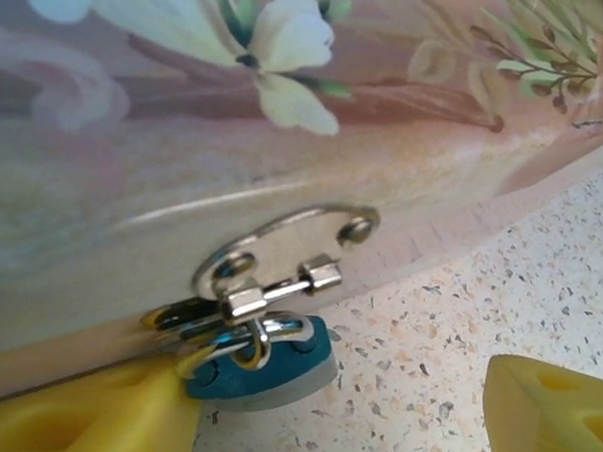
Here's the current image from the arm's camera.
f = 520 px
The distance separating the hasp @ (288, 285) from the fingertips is 1.1 inches.
